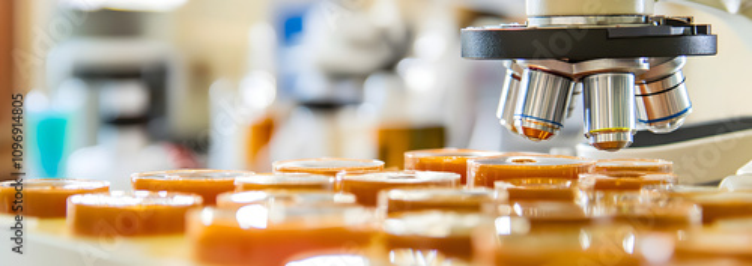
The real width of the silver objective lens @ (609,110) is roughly 24 mm.
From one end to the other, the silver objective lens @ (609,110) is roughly 38 mm.
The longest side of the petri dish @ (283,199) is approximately 60 mm.
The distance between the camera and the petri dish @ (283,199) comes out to 640 mm.
